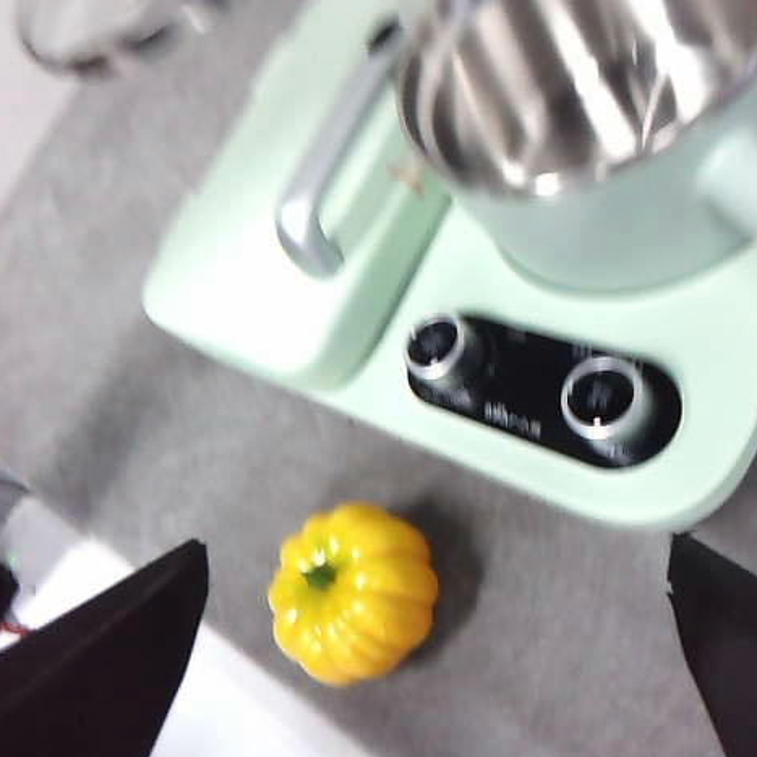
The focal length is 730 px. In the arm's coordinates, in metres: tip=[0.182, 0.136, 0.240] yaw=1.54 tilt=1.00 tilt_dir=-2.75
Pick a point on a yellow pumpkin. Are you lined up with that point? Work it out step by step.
Yellow pumpkin: at (354, 590)
Where the gripper would land if it went straight down: (734, 699)
Offset right in the picture ≈ -0.143 m
Offset up in the picture ≈ 0.045 m
Picture right, in the arm's axes = (cos(yaw), sin(yaw)) = (cos(1.54), sin(1.54)) = (0.031, 1.000)
Picture up, in the arm's axes = (-sin(yaw), cos(yaw)) = (-1.000, 0.031)
Move = offset right × picture right + offset up × picture up = -0.143 × (0.031, 1.000) + 0.045 × (-1.000, 0.031) = (-0.049, -0.142) m
Target = tip + move = (0.182, 0.136) + (-0.049, -0.142) = (0.133, -0.006) m
Length of the move = √((-0.049)² + (-0.142)²) = 0.150 m
Lined up (within 0.02 m)? 0.150 ≥ 0.02, so no
